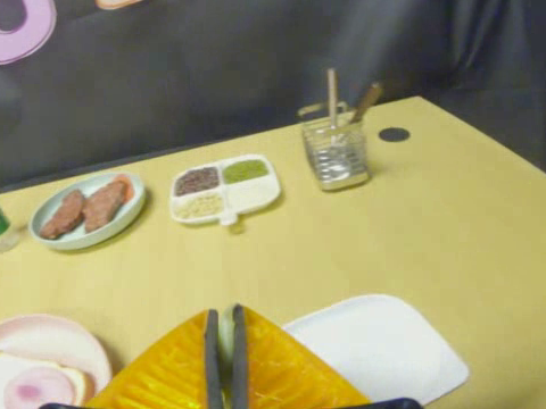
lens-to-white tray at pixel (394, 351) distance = 27.5 centimetres.
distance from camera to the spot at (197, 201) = 53.8 centimetres.
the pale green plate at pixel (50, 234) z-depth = 51.4 centimetres.
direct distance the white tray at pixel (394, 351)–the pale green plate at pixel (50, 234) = 51.4 centimetres.
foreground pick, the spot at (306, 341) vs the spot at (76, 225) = The spot at (306, 341).
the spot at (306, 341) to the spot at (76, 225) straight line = 43.1 centimetres.
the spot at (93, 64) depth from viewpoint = 69.5 centimetres.
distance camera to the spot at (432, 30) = 71.0 centimetres.
